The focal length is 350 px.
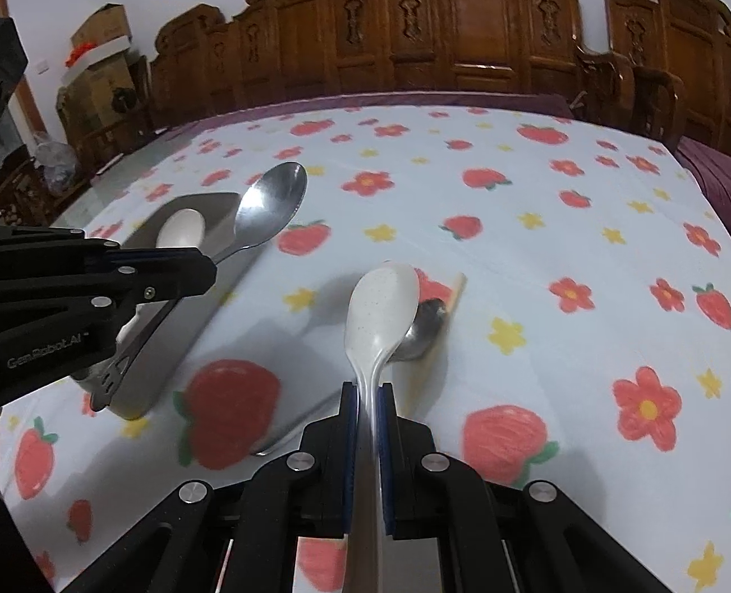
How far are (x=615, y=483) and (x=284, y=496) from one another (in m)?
0.17

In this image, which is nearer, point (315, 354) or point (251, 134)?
point (315, 354)

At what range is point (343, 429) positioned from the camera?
0.305 ft

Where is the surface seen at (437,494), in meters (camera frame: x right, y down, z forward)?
(0.017, 0.046, 0.070)

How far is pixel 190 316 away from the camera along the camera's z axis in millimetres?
239

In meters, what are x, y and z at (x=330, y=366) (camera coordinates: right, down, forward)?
(-0.022, 0.044, 0.212)

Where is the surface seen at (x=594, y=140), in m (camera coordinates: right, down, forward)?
(0.347, -0.241, 0.403)

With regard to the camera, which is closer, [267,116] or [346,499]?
[346,499]

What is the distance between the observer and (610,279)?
0.726 ft

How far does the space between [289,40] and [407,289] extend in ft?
4.86

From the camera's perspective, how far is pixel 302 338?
0.759ft

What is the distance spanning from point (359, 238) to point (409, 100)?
89.4 cm

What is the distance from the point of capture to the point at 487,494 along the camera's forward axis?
6.4 cm

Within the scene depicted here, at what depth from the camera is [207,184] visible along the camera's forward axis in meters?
0.47

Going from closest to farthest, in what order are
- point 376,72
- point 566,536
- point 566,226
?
point 566,536 < point 566,226 < point 376,72

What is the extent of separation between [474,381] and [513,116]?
19.50 inches

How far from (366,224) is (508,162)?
0.20 meters

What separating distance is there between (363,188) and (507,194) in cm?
15.2

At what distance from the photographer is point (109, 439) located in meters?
0.19

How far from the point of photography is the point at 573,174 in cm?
33.6

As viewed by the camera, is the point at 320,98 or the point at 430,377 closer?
the point at 430,377

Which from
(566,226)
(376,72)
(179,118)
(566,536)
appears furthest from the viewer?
(179,118)

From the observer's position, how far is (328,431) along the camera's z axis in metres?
0.09
